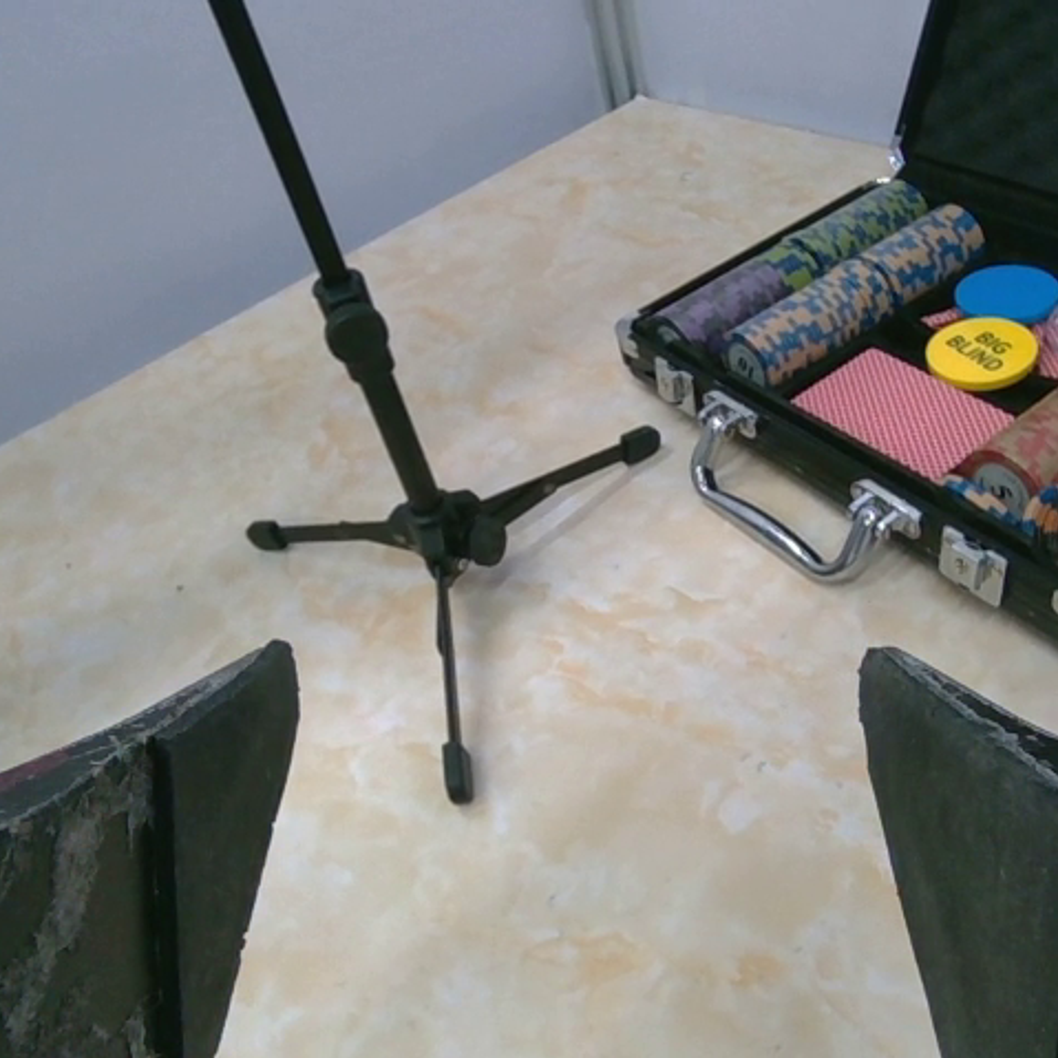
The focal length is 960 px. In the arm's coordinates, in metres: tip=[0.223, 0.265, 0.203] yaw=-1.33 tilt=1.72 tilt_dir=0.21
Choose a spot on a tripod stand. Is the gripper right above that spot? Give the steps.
Tripod stand: at (442, 524)
Where the gripper would land: below the picture
Error right in the picture ≈ -0.093 m
Error up in the picture ≈ 0.216 m
Picture right, in the arm's axes = (cos(yaw), sin(yaw)) = (cos(-1.33), sin(-1.33)) = (0.238, -0.971)
Picture up, in the arm's axes = (-sin(yaw), cos(yaw)) = (0.971, 0.238)
Move = error right · picture right + error up · picture up = -0.093 · (0.238, -0.971) + 0.216 · (0.971, 0.238) = (0.188, 0.142) m
Goal = tip + move = (0.223, 0.265) + (0.188, 0.142) = (0.411, 0.407) m
Distance to move = √(0.188² + 0.142²) = 0.236 m
Lined up (within 0.02 m)? 0.236 ≥ 0.02, so no
